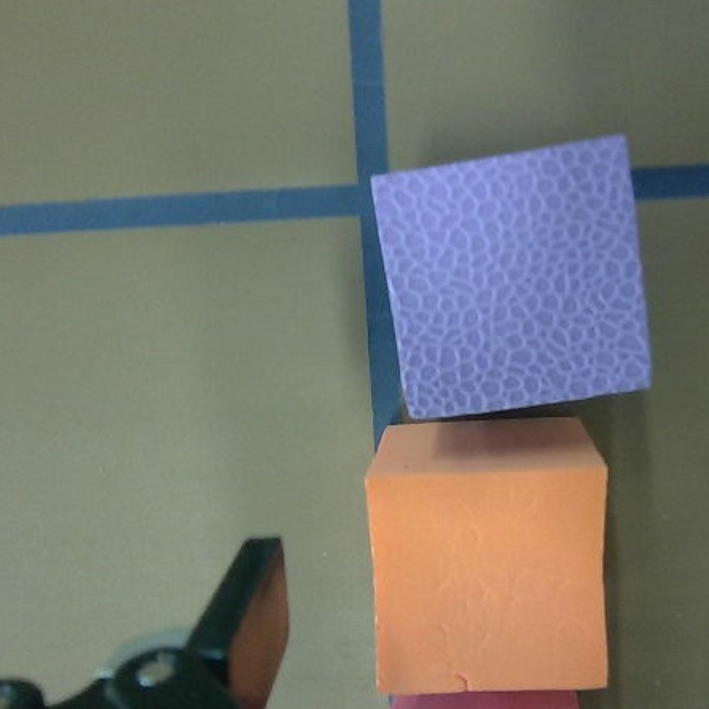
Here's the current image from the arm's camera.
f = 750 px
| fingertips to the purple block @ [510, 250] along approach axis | 2.8 cm. |
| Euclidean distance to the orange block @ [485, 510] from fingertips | 2.9 cm. |
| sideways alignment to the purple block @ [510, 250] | Right by 0.1 cm. |
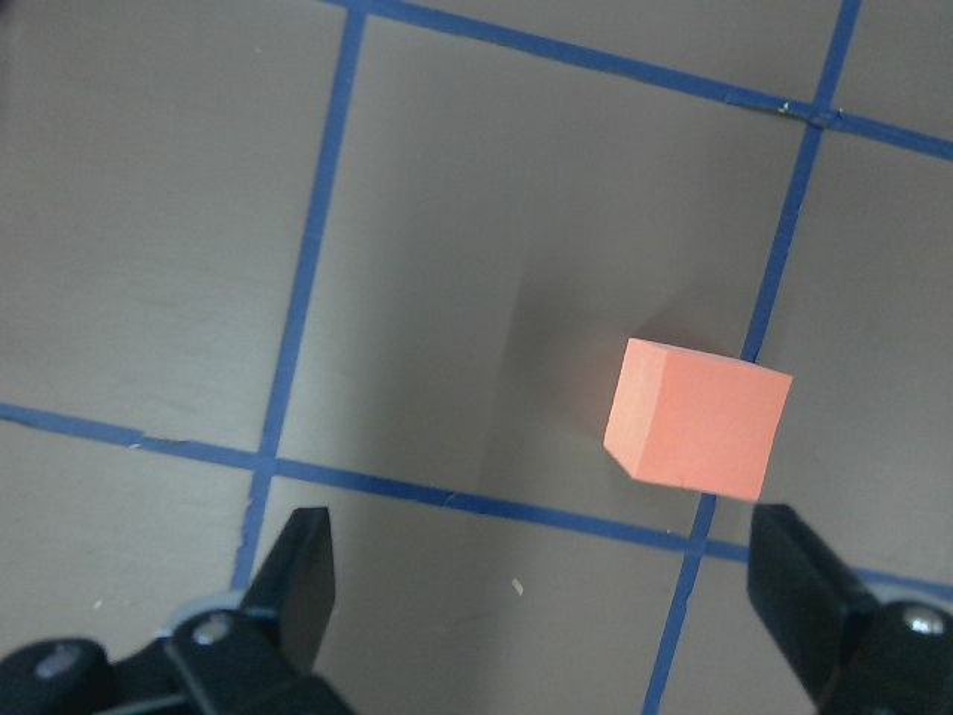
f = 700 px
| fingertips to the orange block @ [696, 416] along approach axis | 16.5 cm. |
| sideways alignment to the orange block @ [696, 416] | Right by 8.1 cm. |
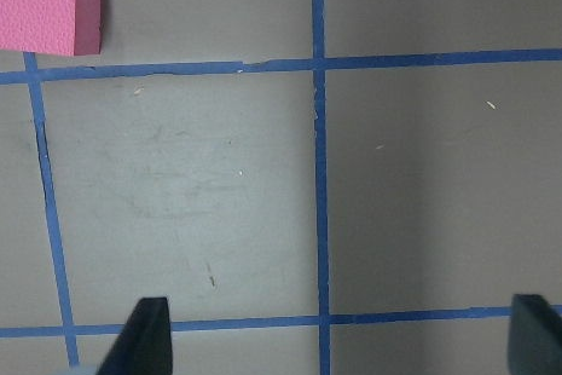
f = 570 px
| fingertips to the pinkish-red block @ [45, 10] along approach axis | 26.7 cm. |
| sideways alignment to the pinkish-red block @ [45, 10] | Left by 19.9 cm. |
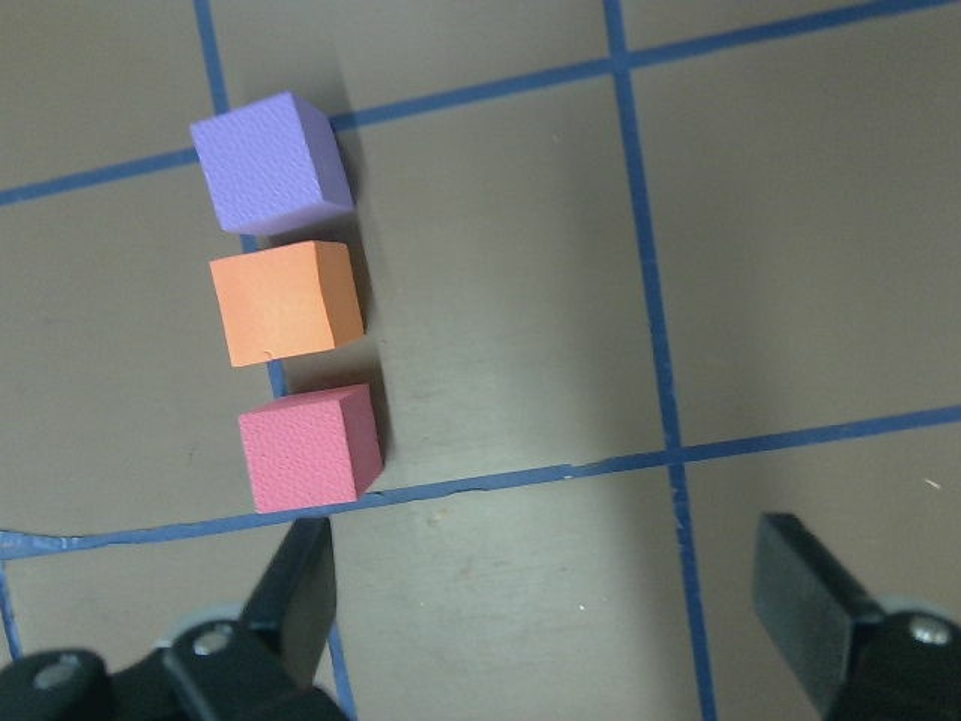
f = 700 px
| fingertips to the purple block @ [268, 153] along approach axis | 23.8 cm. |
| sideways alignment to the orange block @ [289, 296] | Left by 13.0 cm. |
